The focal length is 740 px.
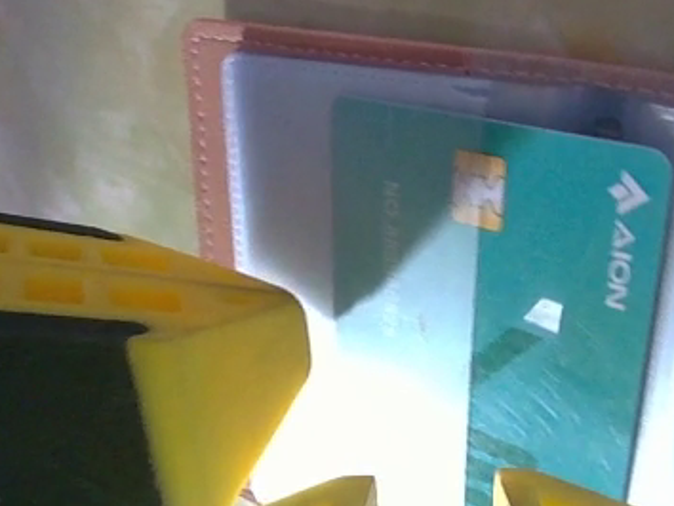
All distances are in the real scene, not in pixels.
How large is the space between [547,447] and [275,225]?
0.06m

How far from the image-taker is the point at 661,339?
0.323 feet

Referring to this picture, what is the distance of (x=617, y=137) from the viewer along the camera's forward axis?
0.310 ft

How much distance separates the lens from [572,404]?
0.11m

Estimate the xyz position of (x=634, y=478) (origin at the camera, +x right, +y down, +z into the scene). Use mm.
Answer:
(44, 34, 108)

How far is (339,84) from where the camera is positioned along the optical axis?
121 mm

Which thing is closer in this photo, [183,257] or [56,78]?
[183,257]

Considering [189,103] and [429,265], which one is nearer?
[429,265]

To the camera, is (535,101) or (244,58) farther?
(244,58)

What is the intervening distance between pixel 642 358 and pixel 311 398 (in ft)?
0.23

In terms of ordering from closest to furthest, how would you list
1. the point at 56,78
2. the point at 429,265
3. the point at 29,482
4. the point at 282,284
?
the point at 29,482 → the point at 429,265 → the point at 282,284 → the point at 56,78

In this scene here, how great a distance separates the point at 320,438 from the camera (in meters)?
0.15

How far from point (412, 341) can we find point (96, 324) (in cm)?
5.3

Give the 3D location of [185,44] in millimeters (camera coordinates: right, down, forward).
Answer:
(-29, -41, 147)

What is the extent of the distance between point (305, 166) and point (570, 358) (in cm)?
5.6

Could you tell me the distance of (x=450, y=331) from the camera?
12.1 cm

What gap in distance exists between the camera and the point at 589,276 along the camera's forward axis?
0.10 meters

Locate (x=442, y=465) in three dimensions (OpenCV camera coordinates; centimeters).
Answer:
(1.9, 3.7, 13.1)

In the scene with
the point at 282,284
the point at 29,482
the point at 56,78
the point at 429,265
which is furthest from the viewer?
the point at 56,78

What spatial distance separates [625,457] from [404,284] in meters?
0.04

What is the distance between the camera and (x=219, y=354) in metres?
0.10

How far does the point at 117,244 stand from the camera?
0.429 feet
